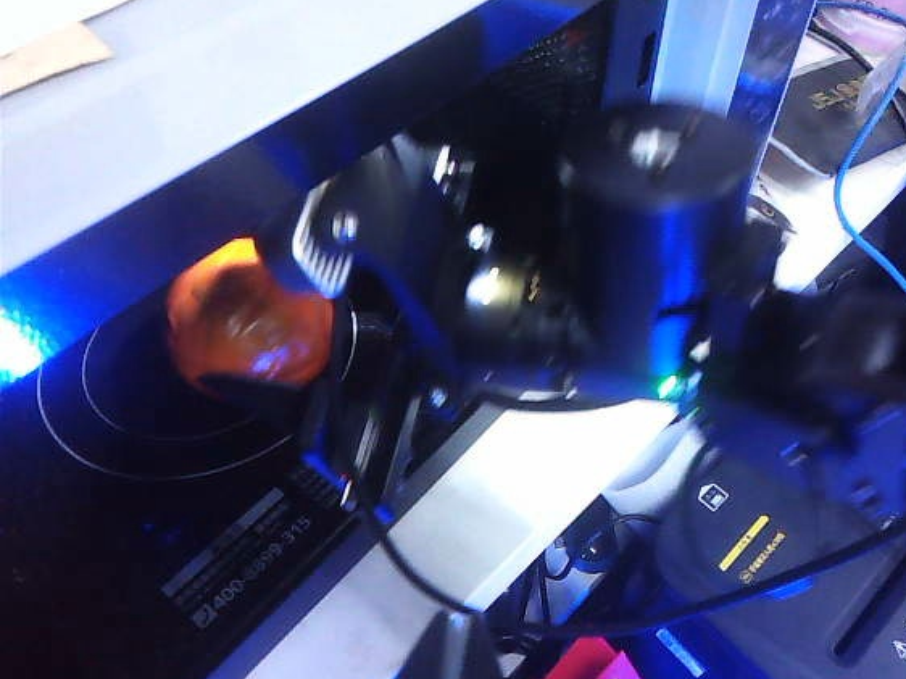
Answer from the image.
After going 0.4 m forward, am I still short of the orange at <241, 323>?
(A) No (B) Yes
A
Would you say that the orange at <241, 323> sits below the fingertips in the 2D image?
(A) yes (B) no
B
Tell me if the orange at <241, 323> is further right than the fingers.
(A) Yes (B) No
B
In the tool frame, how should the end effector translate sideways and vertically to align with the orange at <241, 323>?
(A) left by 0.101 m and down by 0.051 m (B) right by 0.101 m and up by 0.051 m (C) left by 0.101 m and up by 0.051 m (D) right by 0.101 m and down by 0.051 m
A
